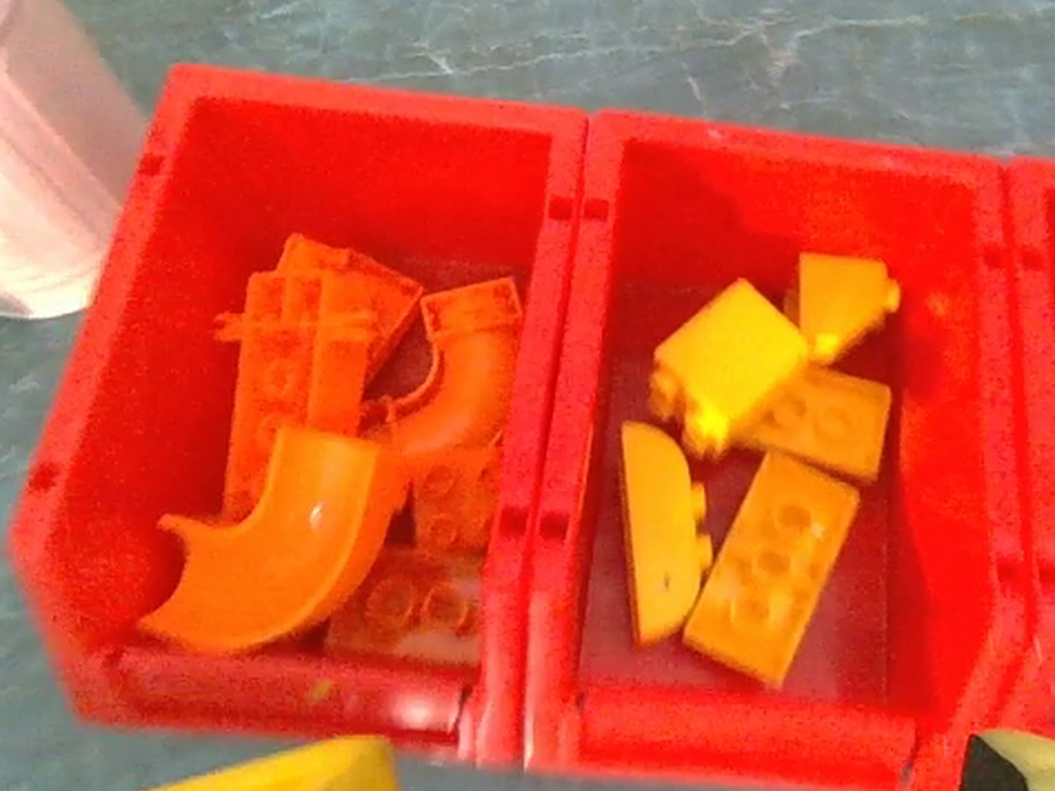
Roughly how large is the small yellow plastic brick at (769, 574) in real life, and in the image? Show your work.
True span ~ 6.8 cm
Edge pixels: (728, 666), (817, 472)
Span in the image = sqrt((817 - 728)**2 + (666 - 472)**2) = 213 px
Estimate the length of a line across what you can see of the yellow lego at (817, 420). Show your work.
True span ~ 3.1 cm
Edge pixels: (807, 457), (832, 372)
Span in the image = sqrt((832 - 807)**2 + (457 - 372)**2) = 89 px
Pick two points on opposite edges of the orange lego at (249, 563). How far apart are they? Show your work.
True span ~ 8.3 cm
Edge pixels: (155, 635), (394, 454)
Span in the image = sqrt((394 - 155)**2 + (635 - 454)**2) = 300 px
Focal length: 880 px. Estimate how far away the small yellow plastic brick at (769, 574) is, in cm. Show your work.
Distance from the camera = focal length * true span / span in the image = 880 * 6.8 / 213 = 28.1 cm
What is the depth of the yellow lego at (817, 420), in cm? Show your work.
Distance from the camera = focal length * true span / span in the image = 880 * 3.1 / 89 = 30.7 cm
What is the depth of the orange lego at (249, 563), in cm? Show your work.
Distance from the camera = focal length * true span / span in the image = 880 * 8.3 / 300 = 24.3 cm
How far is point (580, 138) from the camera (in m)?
0.246
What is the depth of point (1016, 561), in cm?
21.4
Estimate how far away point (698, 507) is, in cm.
26.3
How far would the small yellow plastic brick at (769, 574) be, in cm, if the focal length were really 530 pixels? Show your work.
Distance from the camera = focal length * true span / span in the image = 530 * 6.8 / 213 = 16.9 cm
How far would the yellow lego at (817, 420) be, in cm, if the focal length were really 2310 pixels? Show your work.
Distance from the camera = focal length * true span / span in the image = 2310 * 3.1 / 89 = 80.5 cm
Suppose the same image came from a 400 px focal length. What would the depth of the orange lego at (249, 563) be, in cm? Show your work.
Distance from the camera = focal length * true span / span in the image = 400 * 8.3 / 300 = 11.1 cm
